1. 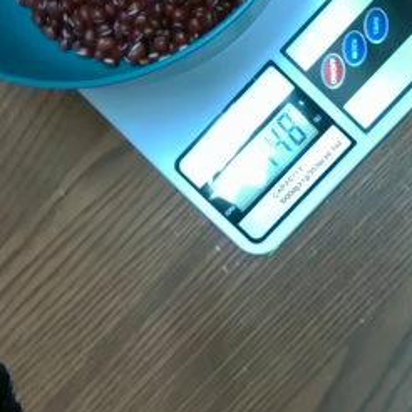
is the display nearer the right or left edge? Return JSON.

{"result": "right"}

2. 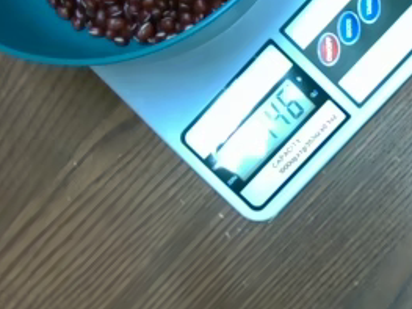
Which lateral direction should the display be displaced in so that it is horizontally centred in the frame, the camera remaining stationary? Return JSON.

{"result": "left"}

